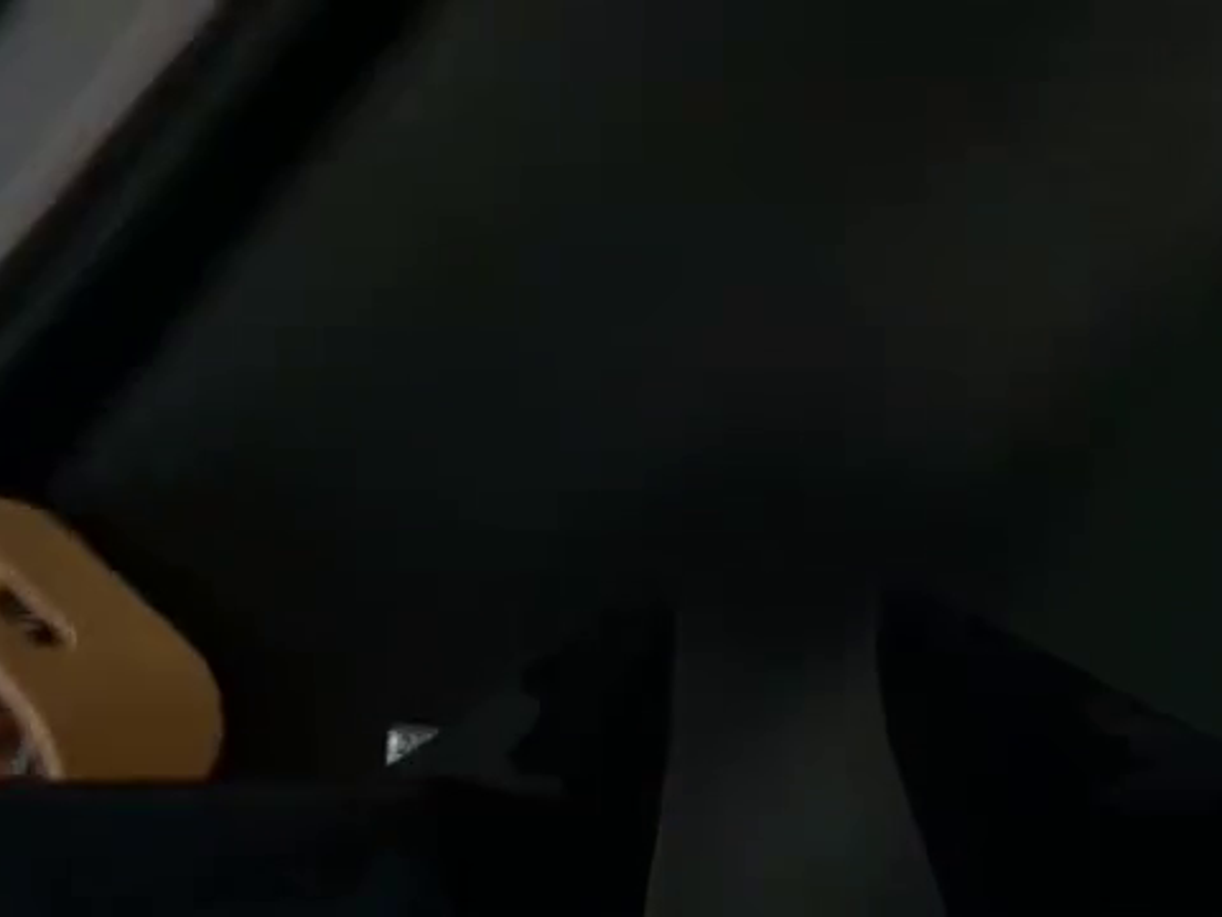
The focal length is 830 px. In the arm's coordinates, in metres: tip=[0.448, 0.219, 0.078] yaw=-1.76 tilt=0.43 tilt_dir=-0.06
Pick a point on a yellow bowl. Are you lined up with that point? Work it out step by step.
Yellow bowl: at (21, 663)
Where the gripper would land: (756, 581)
Gap right in the image ≈ -0.124 m
Gap up in the image ≈ -0.012 m
Image right, in the arm's axes = (cos(yaw), sin(yaw)) = (cos(-1.76), sin(-1.76)) = (-0.188, -0.982)
Image up, in the arm's axes = (-sin(yaw), cos(yaw)) = (0.982, -0.188)
Move = gap right × image right + gap up × image up = -0.124 × (-0.188, -0.982) + (-0.012) × (0.982, -0.188) = (0.012, 0.124) m
New position = tip + move = (0.448, 0.219) + (0.012, 0.124) = (0.460, 0.343) m
Length of the move = √(0.012² + 0.124²) = 0.125 m
Lined up (within 0.02 m)? 0.125 ≥ 0.02, so no
